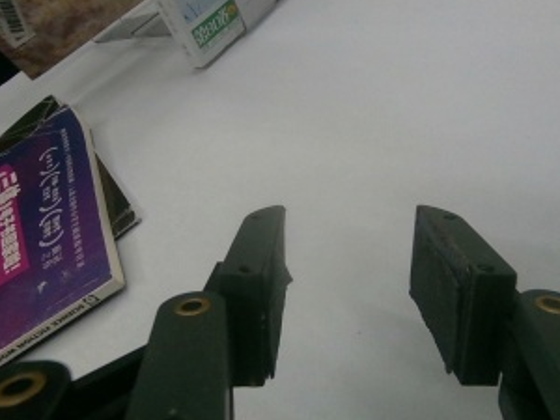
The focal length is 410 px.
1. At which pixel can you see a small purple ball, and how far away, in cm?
I don't see any small purple ball in this image.
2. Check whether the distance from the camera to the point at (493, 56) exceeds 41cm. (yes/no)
No.
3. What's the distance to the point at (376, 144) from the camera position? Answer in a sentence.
The picture puts the point at (376, 144) at a depth of 19.0cm.
